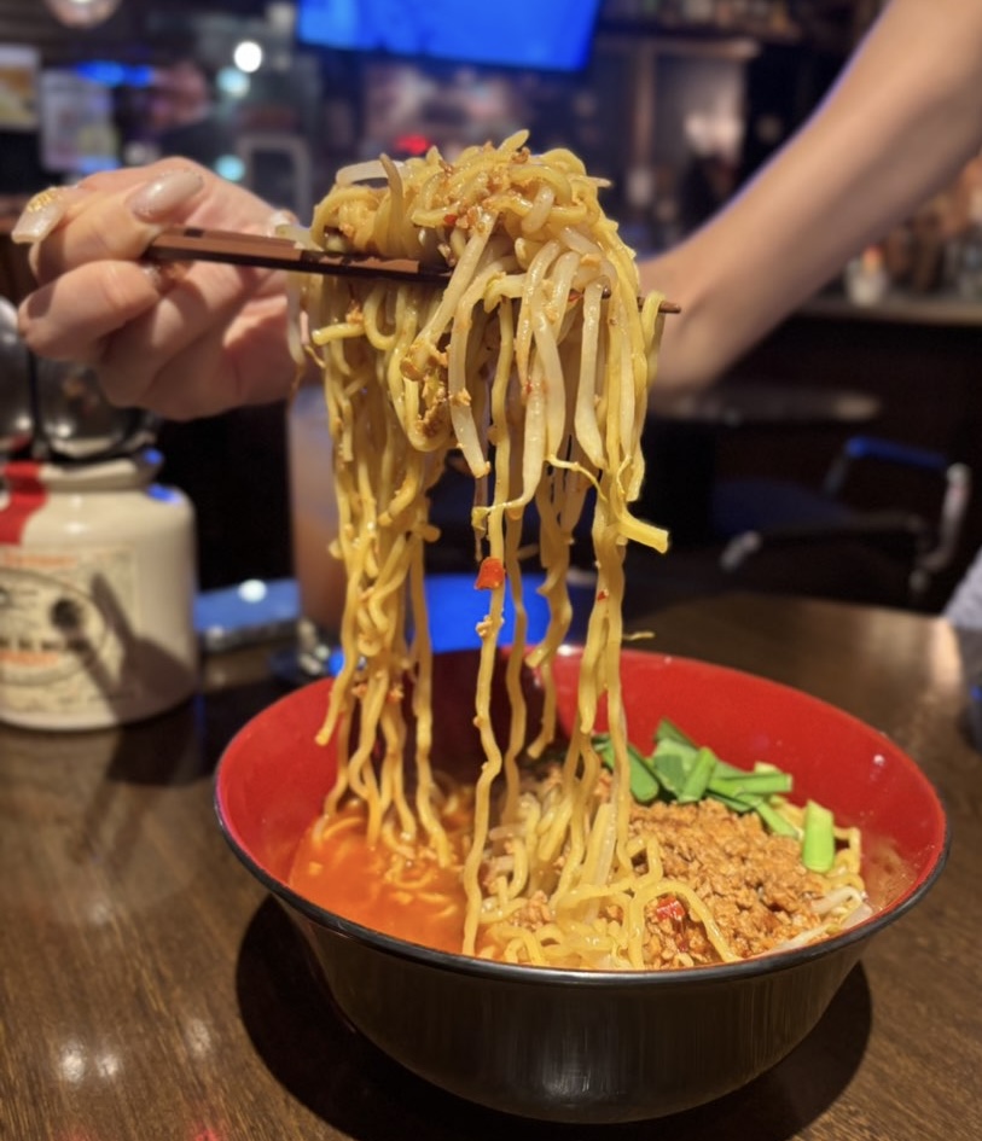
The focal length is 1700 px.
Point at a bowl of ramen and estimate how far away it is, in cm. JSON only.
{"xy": [681, 907], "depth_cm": 45.3}
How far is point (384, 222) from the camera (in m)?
0.465
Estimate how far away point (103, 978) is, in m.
0.475
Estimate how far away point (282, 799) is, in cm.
48.8
